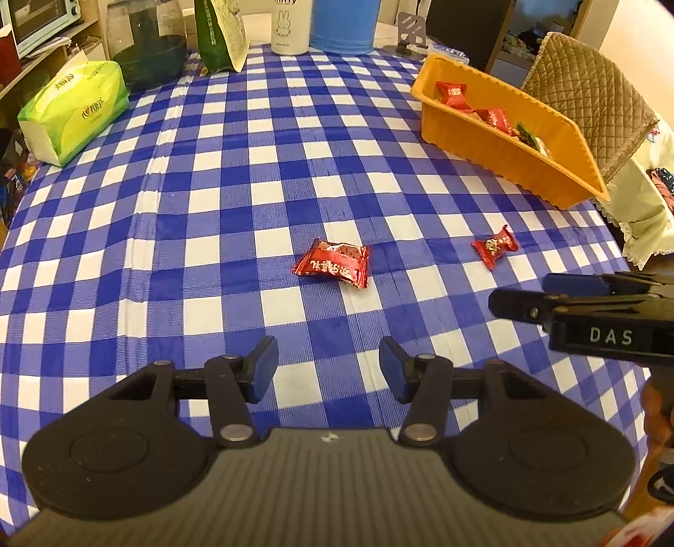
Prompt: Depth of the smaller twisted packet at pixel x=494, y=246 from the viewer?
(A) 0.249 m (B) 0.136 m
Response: (A) 0.249 m

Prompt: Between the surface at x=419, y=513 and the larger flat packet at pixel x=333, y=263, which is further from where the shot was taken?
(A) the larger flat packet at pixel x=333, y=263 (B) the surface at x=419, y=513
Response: (A) the larger flat packet at pixel x=333, y=263

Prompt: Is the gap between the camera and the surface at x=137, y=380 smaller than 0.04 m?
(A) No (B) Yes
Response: (A) No

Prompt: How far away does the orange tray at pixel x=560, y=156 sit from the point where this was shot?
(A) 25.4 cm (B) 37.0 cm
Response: (B) 37.0 cm

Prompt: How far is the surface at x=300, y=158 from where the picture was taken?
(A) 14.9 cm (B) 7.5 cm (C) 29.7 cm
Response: (C) 29.7 cm

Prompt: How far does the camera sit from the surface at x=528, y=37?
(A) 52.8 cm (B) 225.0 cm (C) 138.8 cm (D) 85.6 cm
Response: (B) 225.0 cm

